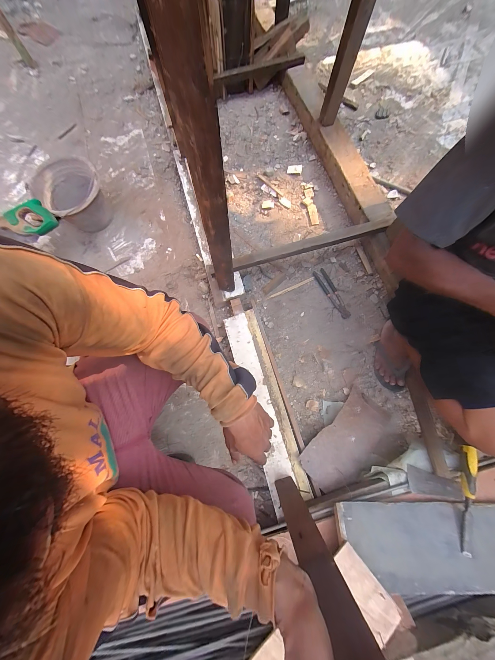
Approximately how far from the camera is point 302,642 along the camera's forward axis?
0.664ft

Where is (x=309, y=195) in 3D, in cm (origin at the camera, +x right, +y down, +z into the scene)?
(27.9, -60.4, 93.5)

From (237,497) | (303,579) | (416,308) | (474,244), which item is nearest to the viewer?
(303,579)

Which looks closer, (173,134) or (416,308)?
(416,308)

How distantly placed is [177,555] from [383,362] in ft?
2.453

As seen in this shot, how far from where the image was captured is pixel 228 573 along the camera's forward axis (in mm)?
241

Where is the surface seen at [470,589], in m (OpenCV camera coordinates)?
(0.483, 0.563, 0.452)

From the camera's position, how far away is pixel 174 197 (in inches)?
36.18

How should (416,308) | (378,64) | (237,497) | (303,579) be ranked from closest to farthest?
(303,579) → (237,497) → (416,308) → (378,64)

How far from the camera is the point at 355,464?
0.634m

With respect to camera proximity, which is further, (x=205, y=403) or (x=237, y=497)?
(x=205, y=403)

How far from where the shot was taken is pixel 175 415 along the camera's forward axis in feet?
2.259

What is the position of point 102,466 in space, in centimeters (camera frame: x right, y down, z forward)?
(-17.9, 16.9, 25.7)

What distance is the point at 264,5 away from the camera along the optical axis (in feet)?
3.624

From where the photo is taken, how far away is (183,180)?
0.893 metres

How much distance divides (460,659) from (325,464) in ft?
1.254

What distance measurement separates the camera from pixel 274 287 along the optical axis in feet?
2.658

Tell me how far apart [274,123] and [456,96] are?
0.986 meters

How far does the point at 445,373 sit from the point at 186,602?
33.35 inches

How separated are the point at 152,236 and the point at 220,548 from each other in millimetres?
970

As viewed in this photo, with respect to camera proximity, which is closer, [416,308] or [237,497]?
[237,497]

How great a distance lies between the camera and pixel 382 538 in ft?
1.643

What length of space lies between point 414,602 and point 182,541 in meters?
0.636
